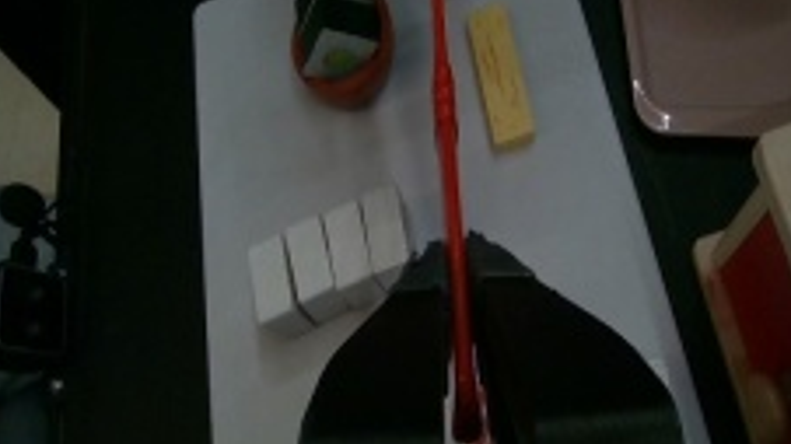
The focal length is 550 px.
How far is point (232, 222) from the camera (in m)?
0.37
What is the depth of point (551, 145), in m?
0.34
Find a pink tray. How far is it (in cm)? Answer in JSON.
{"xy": [778, 29], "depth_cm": 33.5}
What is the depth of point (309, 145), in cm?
37.4
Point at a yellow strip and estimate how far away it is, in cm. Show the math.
Position in the image: (498, 64)
Endpoints: (481, 81), (519, 72)
Apparent span = sqrt((519 - 481)^2 + (81 - 72)^2) = 39 px
Actual span: about 2.4 cm
Distance = focal length * actual span / apparent span = 550 * 2.4 / 39 = 33.8 cm
